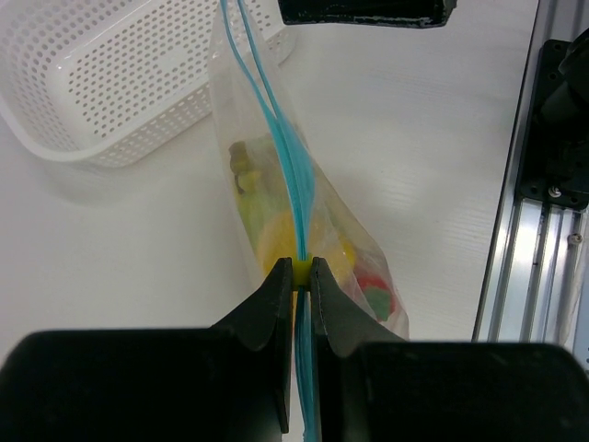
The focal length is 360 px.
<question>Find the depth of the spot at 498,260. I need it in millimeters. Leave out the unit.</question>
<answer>375</answer>
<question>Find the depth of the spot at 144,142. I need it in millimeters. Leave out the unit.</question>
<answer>394</answer>
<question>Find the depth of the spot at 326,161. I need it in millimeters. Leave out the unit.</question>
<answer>415</answer>
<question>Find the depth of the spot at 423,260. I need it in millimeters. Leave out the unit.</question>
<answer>381</answer>
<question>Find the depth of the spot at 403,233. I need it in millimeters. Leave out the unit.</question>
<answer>389</answer>
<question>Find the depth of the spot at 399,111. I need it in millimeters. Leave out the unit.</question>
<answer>420</answer>
